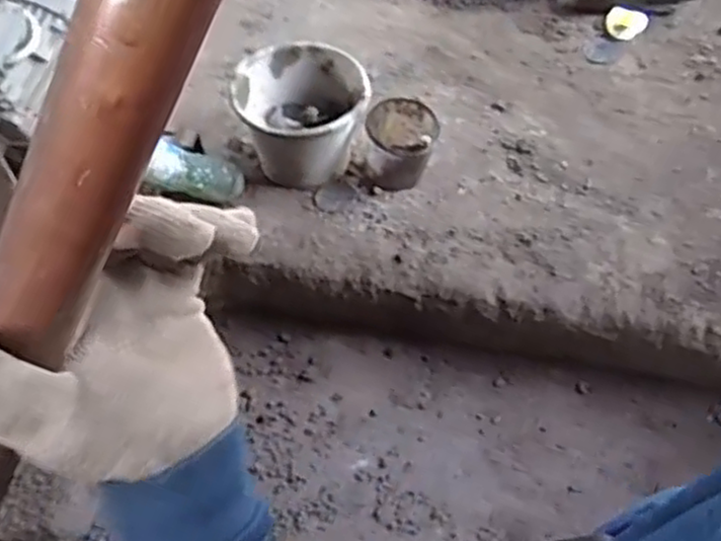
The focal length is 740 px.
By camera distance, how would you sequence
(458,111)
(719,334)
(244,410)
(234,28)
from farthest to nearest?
1. (234,28)
2. (458,111)
3. (244,410)
4. (719,334)

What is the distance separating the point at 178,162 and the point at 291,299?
32.4 cm

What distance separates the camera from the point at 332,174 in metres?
1.462

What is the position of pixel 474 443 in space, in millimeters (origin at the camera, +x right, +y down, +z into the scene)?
(209, 317, 1354)

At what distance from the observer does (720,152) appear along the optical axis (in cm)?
147.8

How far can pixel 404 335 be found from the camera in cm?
144.8

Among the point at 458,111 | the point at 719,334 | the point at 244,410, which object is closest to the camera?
the point at 719,334

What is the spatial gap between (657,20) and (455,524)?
3.969ft

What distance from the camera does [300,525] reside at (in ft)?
4.235

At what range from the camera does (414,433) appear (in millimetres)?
1380

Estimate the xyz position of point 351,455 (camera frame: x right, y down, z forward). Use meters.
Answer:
(-0.015, 0.338, 1.360)

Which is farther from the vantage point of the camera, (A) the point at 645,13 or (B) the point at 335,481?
(A) the point at 645,13

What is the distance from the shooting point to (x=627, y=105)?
5.242 ft

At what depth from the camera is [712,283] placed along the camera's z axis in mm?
1288

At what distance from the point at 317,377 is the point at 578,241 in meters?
0.563

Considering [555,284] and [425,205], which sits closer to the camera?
[555,284]

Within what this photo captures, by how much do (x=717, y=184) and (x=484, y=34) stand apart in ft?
2.071

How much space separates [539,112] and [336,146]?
47.7 centimetres

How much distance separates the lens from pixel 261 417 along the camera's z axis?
1412 millimetres

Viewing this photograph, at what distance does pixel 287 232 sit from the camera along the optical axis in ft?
4.569

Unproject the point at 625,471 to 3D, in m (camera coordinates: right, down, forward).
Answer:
(0.467, 0.354, 1.288)

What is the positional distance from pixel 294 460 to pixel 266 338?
9.96 inches

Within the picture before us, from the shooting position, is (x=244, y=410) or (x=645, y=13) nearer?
(x=244, y=410)
